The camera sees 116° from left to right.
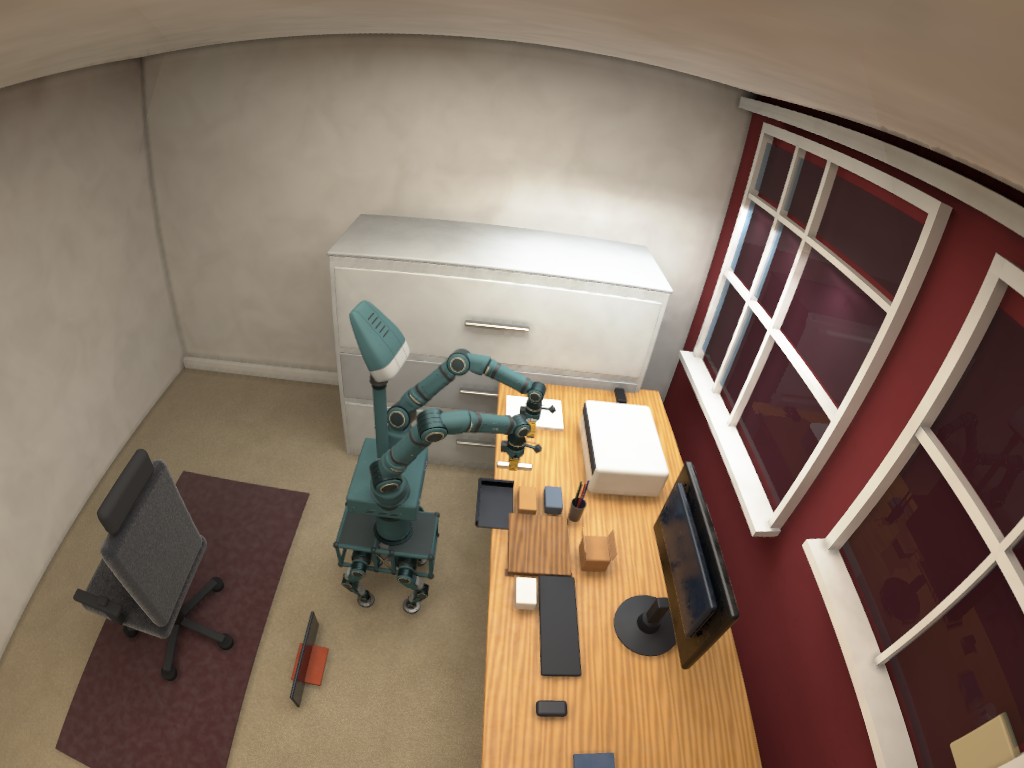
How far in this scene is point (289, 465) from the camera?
3.249m

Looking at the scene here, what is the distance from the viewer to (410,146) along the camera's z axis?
2.970m

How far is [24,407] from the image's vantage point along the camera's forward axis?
6.572ft

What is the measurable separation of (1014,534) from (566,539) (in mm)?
1705

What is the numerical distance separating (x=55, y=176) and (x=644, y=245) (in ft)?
12.842

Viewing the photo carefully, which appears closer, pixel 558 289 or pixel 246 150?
pixel 558 289

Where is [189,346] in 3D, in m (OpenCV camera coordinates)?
(-2.868, -0.333, 3.879)

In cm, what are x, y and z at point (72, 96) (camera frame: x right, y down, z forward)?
(-266.7, -174.5, 189.2)

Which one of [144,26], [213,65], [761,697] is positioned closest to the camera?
[144,26]

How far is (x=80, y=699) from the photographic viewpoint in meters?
1.600

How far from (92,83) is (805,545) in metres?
4.634

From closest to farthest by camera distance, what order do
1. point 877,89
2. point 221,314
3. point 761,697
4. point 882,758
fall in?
point 877,89 < point 882,758 < point 761,697 < point 221,314

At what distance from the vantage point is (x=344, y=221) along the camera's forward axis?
3270 mm

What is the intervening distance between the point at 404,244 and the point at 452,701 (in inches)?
95.27

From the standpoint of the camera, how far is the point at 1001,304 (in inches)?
41.28

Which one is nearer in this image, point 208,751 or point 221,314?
point 208,751

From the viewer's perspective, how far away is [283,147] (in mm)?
2929

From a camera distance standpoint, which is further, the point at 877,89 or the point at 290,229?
the point at 290,229

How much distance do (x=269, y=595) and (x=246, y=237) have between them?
2507 millimetres

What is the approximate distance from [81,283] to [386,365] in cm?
257.3

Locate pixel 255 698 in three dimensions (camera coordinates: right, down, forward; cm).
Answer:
(-127.4, 156.1, 195.8)

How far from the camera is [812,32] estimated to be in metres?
0.424

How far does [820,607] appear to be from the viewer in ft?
5.898
